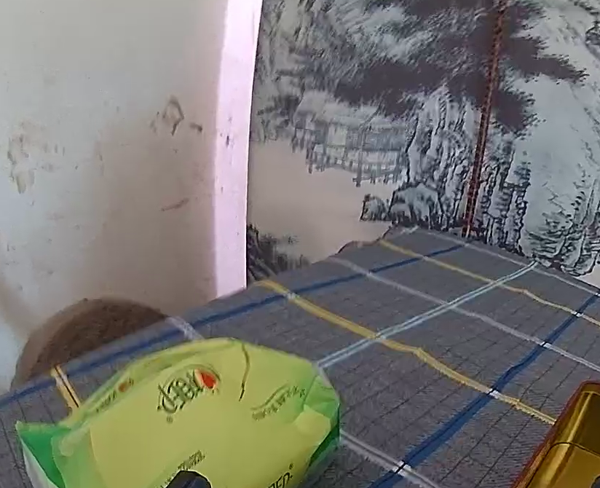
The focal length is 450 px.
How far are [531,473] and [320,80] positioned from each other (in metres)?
0.79

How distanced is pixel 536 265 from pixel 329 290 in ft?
1.07

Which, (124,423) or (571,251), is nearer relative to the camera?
(124,423)

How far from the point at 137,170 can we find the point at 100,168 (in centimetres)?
8.5

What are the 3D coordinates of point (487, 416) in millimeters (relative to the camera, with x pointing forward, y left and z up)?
(245, -115, -105)

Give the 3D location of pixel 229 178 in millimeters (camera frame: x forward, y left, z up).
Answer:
(1011, 164, 151)

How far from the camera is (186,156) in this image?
3.101 ft

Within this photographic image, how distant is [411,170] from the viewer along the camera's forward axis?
745 millimetres

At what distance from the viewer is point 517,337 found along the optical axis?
35.0 cm

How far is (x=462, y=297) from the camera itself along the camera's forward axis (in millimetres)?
433

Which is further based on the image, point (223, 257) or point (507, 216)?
point (223, 257)

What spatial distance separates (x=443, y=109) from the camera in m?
0.69

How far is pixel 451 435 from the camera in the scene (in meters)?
0.23

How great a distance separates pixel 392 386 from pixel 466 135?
0.52 m

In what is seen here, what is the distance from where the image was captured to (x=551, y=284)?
0.49 meters

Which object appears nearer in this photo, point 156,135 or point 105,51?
point 105,51

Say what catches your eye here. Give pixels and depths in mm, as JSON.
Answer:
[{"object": "green tissue pack", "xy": [186, 424], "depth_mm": 151}]

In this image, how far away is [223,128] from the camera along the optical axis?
0.99m
